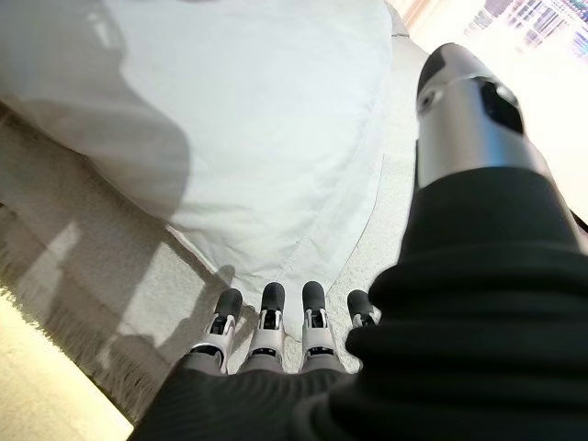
**Question:** Is the cream blanket at (100,265) out past 600 millimetres from the camera?
**Answer:** No.

**Question:** Are the camera and the spot at pixel (222,102) separated by more than 100 millimetres?
**Answer:** Yes.

**Question:** Work out how far the spot at pixel (62,104) is from the camera's viewpoint. I need it in mm. Roughly is fine.
**Answer:** 249

**Question:** The spot at pixel (114,221) — depth, in mm? Roughly is fine.
**Answer:** 284

